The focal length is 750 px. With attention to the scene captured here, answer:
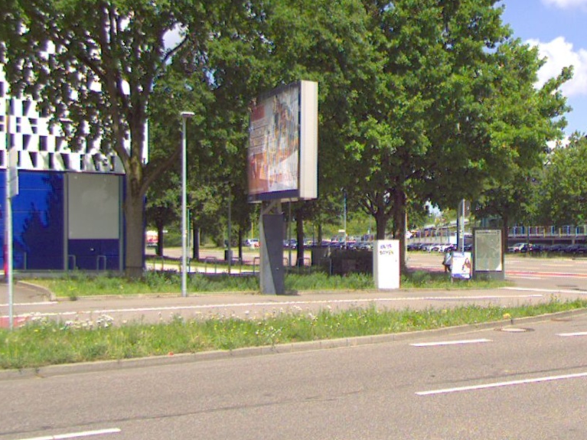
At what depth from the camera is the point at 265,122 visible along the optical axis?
20811 millimetres

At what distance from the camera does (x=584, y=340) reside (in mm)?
11054

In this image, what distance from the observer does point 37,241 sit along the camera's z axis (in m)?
37.2

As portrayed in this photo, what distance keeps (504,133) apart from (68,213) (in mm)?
17377

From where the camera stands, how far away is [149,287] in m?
19.9

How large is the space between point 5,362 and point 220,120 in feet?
49.6

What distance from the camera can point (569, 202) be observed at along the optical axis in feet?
223

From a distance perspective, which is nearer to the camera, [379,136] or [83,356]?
[83,356]

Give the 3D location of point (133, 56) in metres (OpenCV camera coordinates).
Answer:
(-4.72, -4.71, 23.37)

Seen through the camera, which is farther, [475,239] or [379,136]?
[475,239]

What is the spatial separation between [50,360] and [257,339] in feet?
9.40

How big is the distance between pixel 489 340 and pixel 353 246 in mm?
26730

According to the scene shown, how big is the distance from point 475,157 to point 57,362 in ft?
74.4

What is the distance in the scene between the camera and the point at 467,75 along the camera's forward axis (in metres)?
28.6

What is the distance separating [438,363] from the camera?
913 centimetres

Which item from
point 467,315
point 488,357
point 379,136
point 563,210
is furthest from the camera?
point 563,210

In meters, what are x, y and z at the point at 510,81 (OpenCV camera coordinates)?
(8.67, -5.33, 29.34)

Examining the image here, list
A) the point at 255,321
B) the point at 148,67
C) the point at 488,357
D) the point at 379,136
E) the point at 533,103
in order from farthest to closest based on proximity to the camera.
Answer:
the point at 533,103, the point at 379,136, the point at 148,67, the point at 255,321, the point at 488,357

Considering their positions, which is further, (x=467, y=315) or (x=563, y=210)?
(x=563, y=210)

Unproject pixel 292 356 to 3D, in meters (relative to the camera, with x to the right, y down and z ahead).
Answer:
(0.01, 1.74, 10.05)

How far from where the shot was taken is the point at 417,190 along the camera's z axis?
3244cm

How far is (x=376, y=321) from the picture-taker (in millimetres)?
12625

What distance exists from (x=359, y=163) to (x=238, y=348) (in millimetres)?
21037
